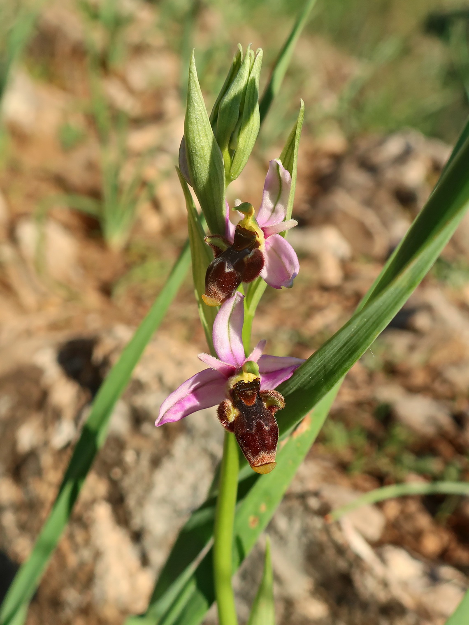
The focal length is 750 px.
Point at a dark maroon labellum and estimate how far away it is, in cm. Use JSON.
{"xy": [253, 422], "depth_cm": 10.6}
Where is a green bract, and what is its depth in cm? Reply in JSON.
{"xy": [204, 156], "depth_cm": 10.5}
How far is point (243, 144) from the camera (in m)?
0.11
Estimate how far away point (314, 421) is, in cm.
12.5
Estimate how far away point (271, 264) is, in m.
0.11
